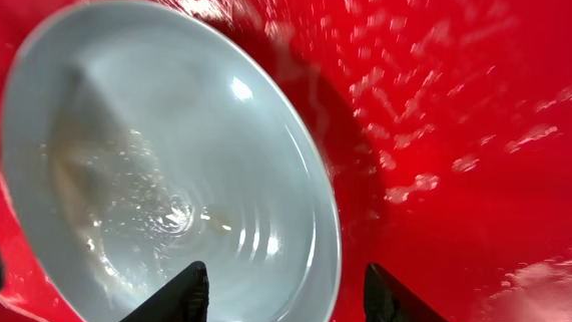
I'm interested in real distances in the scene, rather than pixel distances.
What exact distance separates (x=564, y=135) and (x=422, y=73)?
1.83 inches

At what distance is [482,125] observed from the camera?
0.349ft

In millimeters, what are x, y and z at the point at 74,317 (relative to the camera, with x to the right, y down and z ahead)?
(-150, 111, 229)

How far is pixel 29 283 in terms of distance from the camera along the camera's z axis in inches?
9.37

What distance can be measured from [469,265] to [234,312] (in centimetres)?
11.3

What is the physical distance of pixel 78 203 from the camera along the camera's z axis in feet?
0.618

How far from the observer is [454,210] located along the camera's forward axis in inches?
4.60

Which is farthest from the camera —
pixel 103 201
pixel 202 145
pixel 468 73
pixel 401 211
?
pixel 103 201

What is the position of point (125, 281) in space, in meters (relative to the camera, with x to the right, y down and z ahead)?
(-0.096, 0.072, 0.193)

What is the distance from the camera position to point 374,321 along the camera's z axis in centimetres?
8.4

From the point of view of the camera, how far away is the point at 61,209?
195mm

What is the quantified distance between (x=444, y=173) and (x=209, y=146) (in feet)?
0.311

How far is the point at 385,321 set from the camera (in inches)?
2.98

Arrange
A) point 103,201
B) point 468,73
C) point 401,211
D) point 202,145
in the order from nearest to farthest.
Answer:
1. point 468,73
2. point 401,211
3. point 202,145
4. point 103,201

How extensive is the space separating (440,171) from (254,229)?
0.266ft

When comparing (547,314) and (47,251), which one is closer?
(547,314)

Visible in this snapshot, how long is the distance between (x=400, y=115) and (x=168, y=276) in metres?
0.146

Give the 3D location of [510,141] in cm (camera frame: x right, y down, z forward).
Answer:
(7.3, -0.6, 10.5)

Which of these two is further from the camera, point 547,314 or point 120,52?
point 120,52

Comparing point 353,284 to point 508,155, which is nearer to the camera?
point 508,155

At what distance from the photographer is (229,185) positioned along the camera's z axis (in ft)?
0.478

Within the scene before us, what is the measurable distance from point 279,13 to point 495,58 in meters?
0.074

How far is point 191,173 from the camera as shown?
0.498 feet
